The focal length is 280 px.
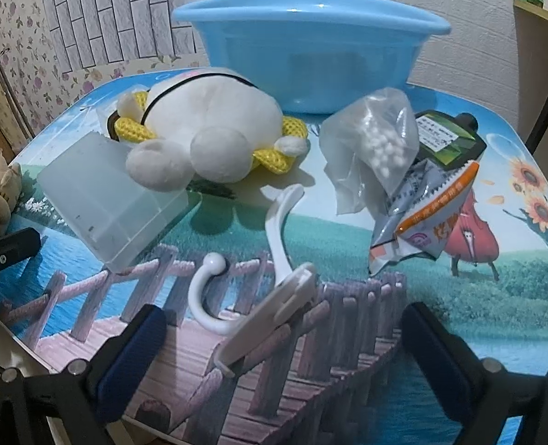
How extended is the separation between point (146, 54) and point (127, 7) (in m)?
0.187

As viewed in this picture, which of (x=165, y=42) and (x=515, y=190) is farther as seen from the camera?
(x=165, y=42)

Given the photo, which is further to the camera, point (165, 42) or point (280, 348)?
point (165, 42)

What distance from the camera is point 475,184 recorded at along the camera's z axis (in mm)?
164

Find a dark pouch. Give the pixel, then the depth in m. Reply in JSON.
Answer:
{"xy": [449, 139], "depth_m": 0.161}

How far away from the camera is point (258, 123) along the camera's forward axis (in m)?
0.135

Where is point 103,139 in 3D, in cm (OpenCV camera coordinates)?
(-11.6, -5.6, 16.1)

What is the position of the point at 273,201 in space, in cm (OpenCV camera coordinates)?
(0.0, -1.2, 15.7)

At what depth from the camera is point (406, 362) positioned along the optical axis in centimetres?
9.6

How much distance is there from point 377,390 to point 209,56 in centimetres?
25.7

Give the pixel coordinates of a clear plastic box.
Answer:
(112, 194)

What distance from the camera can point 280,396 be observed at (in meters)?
0.092

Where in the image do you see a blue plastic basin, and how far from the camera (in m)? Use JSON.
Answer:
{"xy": [310, 51], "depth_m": 0.155}

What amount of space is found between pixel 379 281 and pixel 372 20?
0.456 ft

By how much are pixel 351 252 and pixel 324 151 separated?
5.6 centimetres

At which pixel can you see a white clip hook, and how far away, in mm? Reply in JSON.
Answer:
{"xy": [267, 322], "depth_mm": 106}

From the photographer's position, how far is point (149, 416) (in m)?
0.085

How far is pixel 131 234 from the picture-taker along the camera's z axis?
4.83 inches

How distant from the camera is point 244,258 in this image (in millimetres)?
134

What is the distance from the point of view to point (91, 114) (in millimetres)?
273

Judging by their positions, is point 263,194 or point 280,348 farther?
point 263,194

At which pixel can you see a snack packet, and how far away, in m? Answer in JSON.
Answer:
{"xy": [421, 212], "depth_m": 0.112}
